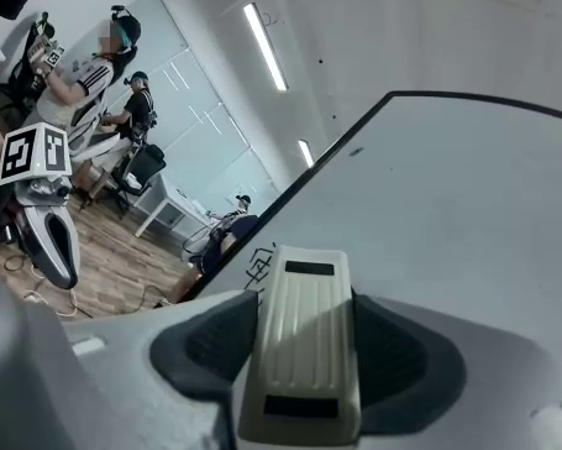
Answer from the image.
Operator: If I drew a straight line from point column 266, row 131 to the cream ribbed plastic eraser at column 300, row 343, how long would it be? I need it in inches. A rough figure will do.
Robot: 177
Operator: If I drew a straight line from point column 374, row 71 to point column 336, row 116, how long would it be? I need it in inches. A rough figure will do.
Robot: 49
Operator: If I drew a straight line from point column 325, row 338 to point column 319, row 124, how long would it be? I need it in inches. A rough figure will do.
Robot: 160
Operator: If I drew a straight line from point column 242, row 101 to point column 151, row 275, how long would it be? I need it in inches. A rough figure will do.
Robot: 134
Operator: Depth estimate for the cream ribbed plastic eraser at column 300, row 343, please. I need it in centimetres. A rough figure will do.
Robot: 8
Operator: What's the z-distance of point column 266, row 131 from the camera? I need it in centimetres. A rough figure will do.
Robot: 400
